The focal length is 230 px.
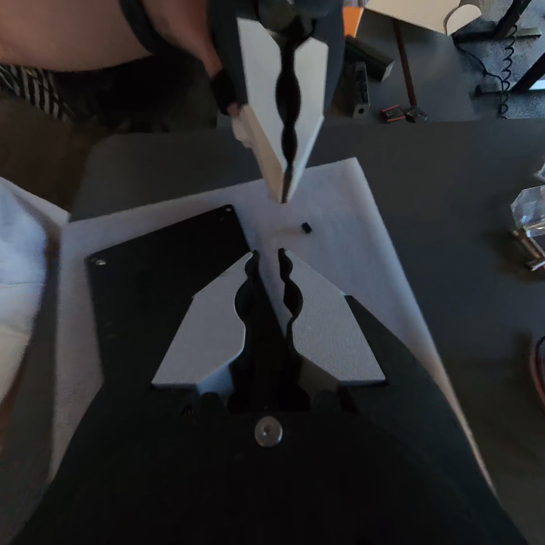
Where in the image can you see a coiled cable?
(507,67)

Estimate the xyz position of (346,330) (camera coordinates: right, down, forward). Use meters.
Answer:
(0.026, 0.020, 0.080)

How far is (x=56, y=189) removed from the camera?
1.515 metres

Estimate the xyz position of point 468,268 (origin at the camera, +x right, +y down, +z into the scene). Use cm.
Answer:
(15.9, -0.4, 18.5)

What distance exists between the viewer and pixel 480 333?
0.171 meters

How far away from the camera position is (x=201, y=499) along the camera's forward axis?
1.62 inches

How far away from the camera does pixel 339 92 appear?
0.707 meters

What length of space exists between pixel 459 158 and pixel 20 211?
398 millimetres

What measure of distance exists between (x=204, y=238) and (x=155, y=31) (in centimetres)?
17.3

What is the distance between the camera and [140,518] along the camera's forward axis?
0.129ft

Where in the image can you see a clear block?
[530, 212]

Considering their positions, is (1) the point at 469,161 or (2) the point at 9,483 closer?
(2) the point at 9,483

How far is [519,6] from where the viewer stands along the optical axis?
1499 millimetres

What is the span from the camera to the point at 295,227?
19.9 centimetres

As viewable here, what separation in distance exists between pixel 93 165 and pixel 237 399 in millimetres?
263

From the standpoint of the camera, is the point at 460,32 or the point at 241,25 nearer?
the point at 241,25

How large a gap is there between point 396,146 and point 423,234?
94mm

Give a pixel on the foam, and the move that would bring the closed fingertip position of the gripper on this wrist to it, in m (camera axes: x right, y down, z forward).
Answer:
(306,228), offset (0.031, -0.024, 0.041)

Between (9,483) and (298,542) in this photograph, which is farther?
(9,483)

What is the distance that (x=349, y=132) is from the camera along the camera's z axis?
22.8 centimetres
